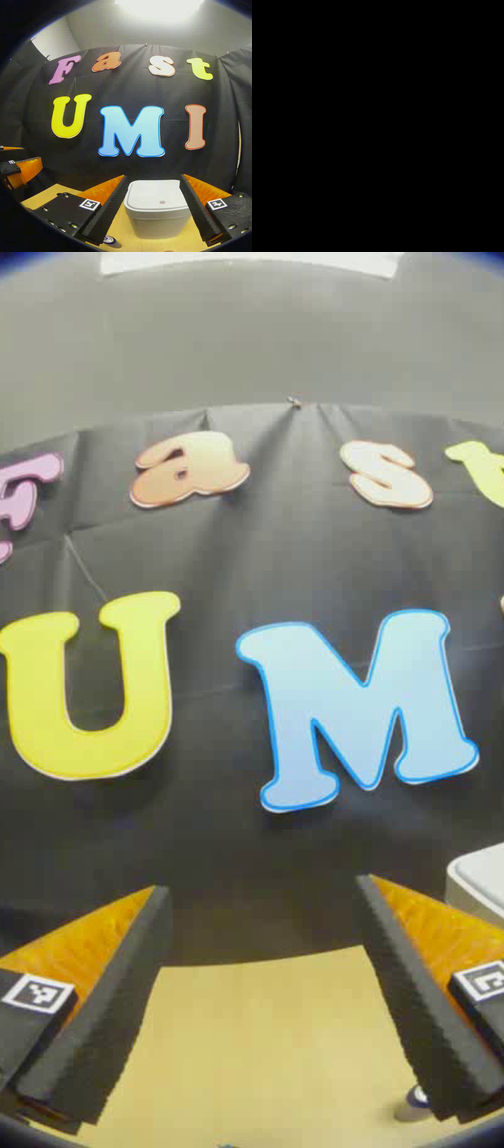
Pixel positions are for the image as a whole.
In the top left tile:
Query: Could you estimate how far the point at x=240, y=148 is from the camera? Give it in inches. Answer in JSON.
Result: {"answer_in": 16.0}
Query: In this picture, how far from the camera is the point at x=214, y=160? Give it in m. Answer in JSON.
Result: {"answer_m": 0.515}
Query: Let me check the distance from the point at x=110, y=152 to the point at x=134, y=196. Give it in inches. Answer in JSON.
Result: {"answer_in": 12.1}
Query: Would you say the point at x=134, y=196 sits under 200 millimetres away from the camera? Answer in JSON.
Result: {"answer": false}
